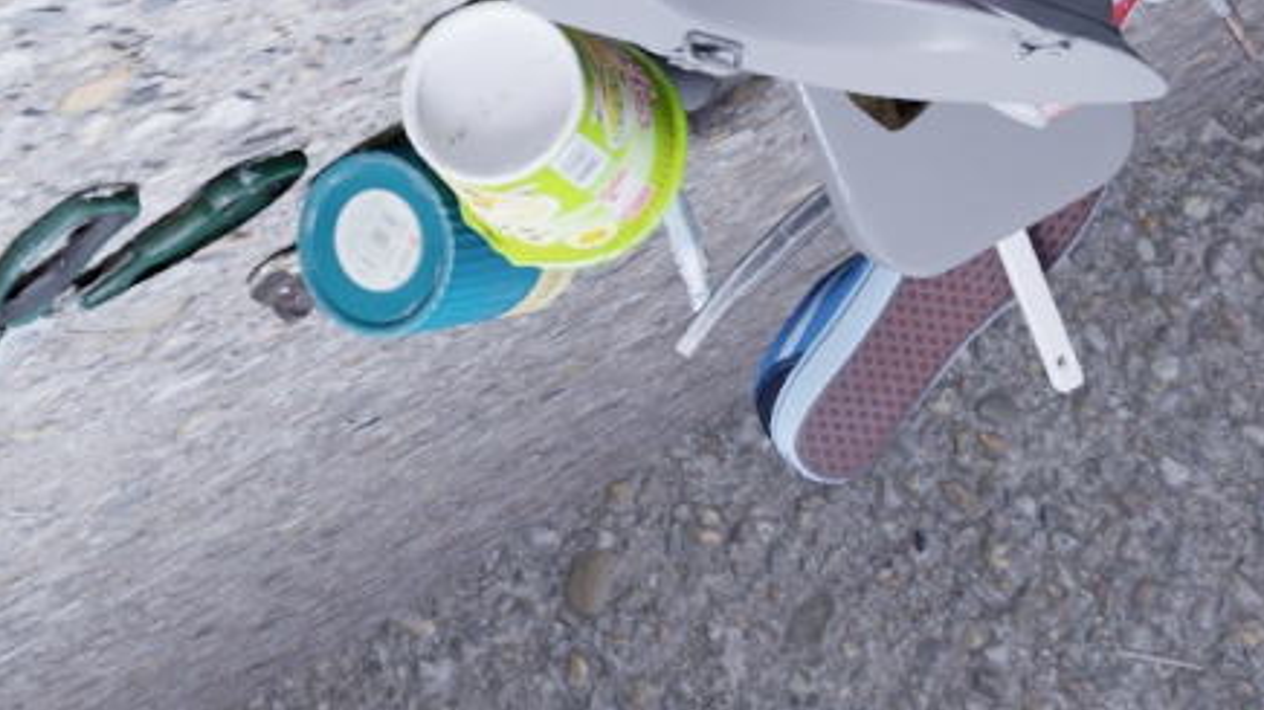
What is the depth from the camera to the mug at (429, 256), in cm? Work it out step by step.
Opposite edges: (302, 274), (565, 276)
Physical span across the line of sight ≈ 11.2 cm
Apparent span = √((565 − 302)² + (276 − 274)²) = 263 px
Focal length ≈ 2660 px
Depth = focal length × physical span / apparent span = 2660 × 11.2 / 263 = 113.3 cm
